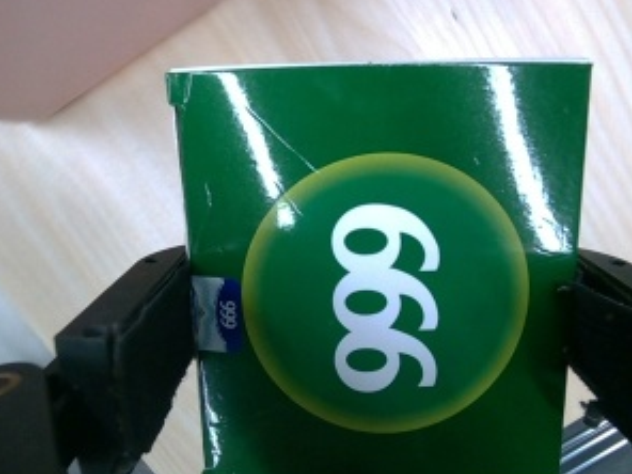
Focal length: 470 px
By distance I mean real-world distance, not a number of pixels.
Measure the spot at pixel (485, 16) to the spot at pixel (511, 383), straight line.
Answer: 22.9 cm
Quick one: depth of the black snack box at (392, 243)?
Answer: No black snack box in view
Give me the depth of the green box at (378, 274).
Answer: 7.7 cm
